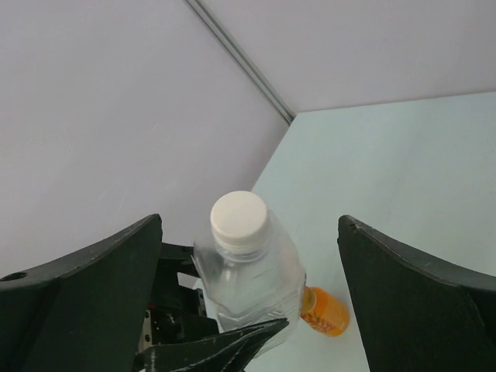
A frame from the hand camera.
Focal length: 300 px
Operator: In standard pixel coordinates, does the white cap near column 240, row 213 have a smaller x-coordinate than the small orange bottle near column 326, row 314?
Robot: Yes.
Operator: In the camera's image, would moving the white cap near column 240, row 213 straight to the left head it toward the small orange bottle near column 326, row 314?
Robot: No.
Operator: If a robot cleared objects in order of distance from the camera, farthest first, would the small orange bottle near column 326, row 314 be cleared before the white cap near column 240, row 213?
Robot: Yes.
